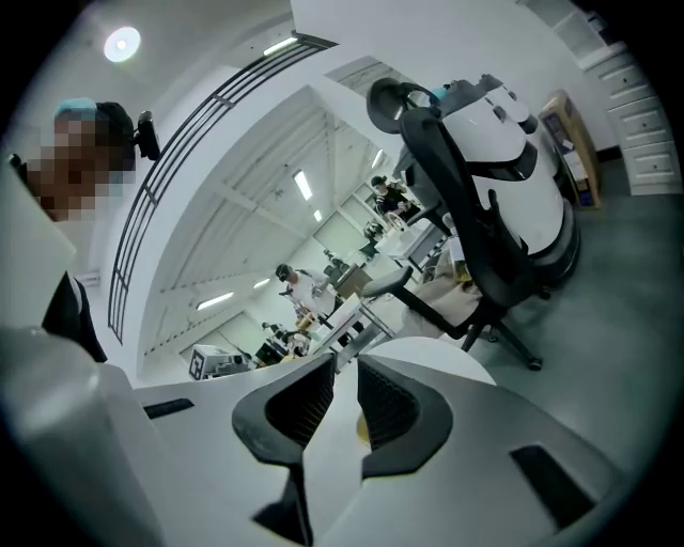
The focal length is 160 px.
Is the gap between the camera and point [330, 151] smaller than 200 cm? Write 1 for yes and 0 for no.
0

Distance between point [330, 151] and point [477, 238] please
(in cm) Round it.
381 cm

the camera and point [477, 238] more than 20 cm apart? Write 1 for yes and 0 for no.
1

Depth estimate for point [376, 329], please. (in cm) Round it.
160 cm

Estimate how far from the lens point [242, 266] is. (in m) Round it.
3.96 m

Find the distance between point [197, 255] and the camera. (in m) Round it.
2.17 m

